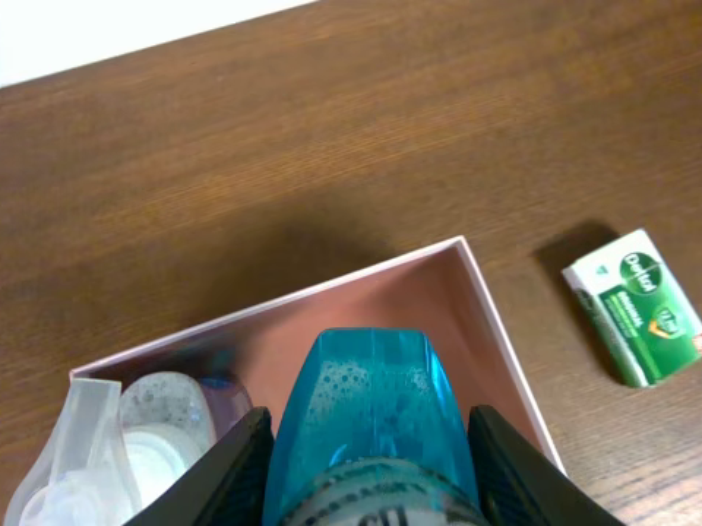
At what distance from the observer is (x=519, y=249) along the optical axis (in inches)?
12.69

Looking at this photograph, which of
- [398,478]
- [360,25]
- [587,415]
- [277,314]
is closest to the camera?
[398,478]

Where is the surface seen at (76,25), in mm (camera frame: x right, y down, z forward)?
(-188, -163, 334)

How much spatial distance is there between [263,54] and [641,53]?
294 millimetres

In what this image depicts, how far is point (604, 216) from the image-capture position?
0.33 m

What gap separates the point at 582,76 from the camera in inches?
13.93

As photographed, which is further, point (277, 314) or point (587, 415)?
point (587, 415)

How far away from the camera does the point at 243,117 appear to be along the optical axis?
13.73 inches

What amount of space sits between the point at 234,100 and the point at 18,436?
26.1 centimetres

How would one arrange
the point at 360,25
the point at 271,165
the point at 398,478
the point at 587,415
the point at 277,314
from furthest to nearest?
the point at 360,25 → the point at 271,165 → the point at 587,415 → the point at 277,314 → the point at 398,478

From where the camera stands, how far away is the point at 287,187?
335 millimetres

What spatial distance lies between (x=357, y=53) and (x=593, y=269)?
232 millimetres

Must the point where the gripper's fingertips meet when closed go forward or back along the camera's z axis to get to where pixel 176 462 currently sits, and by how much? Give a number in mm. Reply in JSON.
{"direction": "forward", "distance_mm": 84}

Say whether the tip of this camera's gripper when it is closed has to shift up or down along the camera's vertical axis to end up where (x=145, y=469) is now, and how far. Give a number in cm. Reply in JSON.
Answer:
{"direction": "down", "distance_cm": 4.1}

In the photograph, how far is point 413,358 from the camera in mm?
89

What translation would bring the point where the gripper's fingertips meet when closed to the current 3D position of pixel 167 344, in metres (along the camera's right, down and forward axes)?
(-0.089, 0.004, 0.128)

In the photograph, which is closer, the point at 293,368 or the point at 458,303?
the point at 458,303

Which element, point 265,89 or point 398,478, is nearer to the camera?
point 398,478

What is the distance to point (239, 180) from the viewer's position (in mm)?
336

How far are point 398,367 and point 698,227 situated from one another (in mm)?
339

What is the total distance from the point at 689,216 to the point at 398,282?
220mm

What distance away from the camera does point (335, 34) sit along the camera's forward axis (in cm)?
36.7

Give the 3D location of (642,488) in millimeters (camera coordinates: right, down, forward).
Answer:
(182, 141, 284)

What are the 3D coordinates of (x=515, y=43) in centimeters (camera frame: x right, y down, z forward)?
(12.8, -17.2, 36.2)

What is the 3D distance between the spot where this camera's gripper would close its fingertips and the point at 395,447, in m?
0.02

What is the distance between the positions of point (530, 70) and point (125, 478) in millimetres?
363

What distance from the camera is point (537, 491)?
6.0 cm
